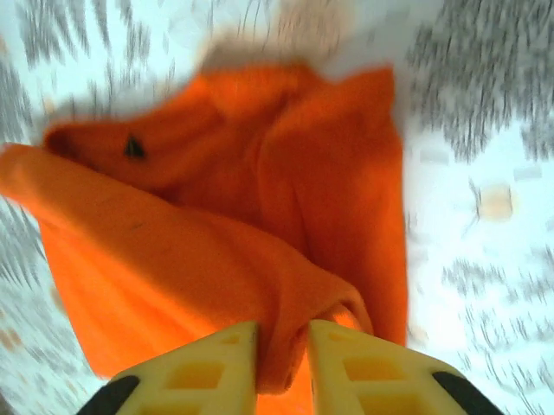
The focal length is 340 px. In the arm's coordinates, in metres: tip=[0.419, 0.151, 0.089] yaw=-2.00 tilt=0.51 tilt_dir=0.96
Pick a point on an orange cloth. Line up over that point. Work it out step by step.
Orange cloth: at (256, 211)
Where the gripper would land: (283, 335)
Gap right in the image: about -0.046 m
Gap up in the image: about 0.009 m
Image right, in the arm's axes = (cos(yaw), sin(yaw)) = (cos(-2.00), sin(-2.00)) = (-0.416, -0.909)
Image up, in the arm's axes = (-sin(yaw), cos(yaw)) = (0.909, -0.416)
Move = gap right * image right + gap up * image up = -0.046 * (-0.416, -0.909) + 0.009 * (0.909, -0.416) = (0.027, 0.038) m
Target = tip + move = (0.419, 0.151) + (0.027, 0.038) = (0.446, 0.189) m
Distance to move = sqrt(0.027^2 + 0.038^2) = 0.047 m
Lined up to begin with (within 0.02 m)? 0.047 >= 0.02, so no
